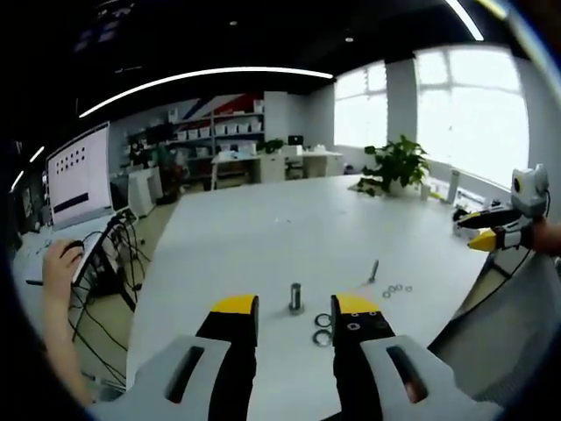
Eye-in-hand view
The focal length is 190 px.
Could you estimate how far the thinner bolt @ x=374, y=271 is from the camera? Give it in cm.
37.3 centimeters
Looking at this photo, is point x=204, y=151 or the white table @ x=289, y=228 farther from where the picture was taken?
Point x=204, y=151
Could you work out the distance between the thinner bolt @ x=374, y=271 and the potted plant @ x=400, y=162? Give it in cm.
77.0 centimeters
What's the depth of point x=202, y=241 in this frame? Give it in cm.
56.1 centimeters
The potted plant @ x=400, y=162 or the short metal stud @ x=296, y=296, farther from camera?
The potted plant
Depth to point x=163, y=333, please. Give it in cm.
23.7 centimeters
